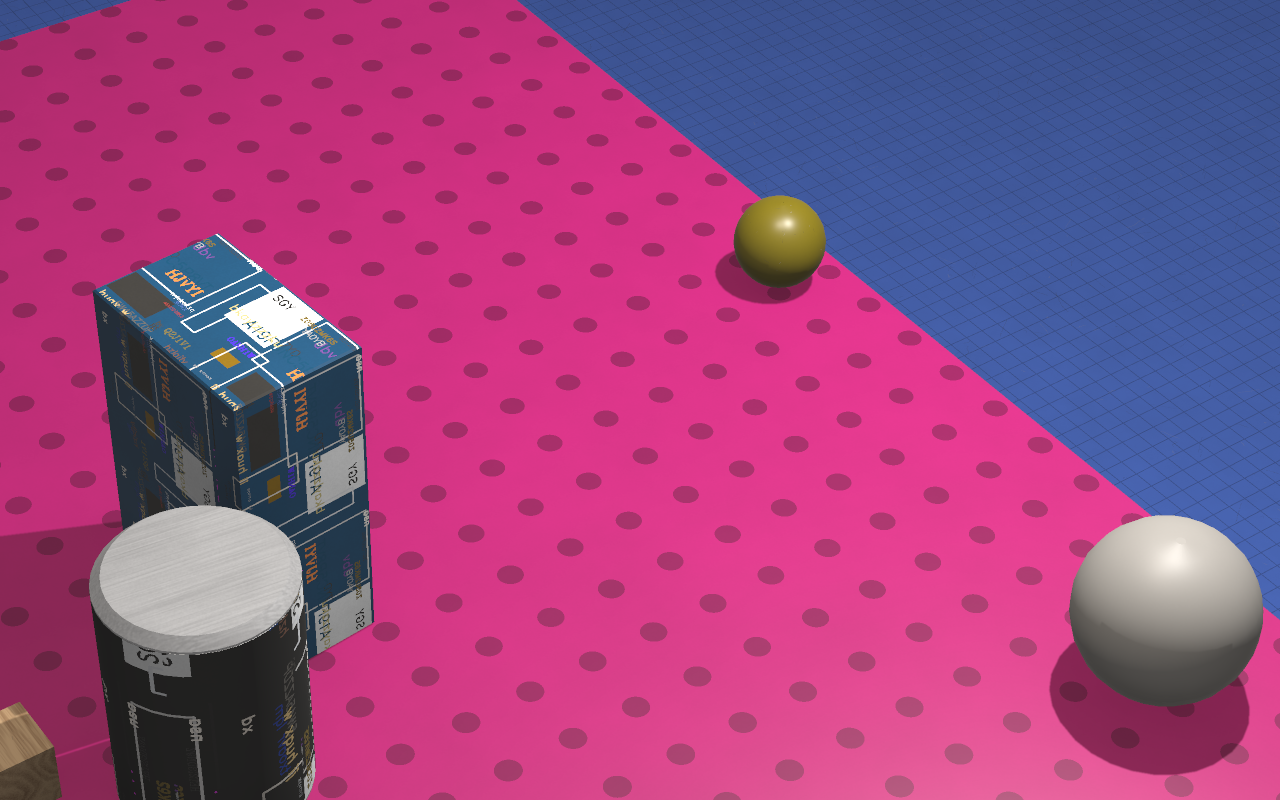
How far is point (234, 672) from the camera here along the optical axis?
0.925 m

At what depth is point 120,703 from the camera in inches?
37.21

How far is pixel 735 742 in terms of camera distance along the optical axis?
103.3 centimetres

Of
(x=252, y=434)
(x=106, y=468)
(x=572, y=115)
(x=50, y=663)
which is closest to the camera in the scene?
(x=252, y=434)

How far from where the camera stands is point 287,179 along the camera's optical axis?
130.8 cm

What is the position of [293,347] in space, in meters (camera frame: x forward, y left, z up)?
(0.982, 0.127, 0.019)

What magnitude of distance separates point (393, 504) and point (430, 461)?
1.23 inches

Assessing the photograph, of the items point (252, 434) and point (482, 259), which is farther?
point (482, 259)

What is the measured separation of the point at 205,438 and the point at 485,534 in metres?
0.170

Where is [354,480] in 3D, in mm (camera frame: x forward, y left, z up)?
(1022, 109, -31)

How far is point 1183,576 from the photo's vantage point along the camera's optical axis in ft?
3.312

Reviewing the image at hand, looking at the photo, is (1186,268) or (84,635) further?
(1186,268)

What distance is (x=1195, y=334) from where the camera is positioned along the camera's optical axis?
88.07 inches

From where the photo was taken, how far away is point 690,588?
1.098 meters

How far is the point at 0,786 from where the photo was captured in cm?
97.8

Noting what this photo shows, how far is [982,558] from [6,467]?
1.359 feet

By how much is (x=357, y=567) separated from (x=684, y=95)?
4.876 ft

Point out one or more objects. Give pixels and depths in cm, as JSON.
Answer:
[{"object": "ball", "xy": [779, 241], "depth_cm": 122.4}]
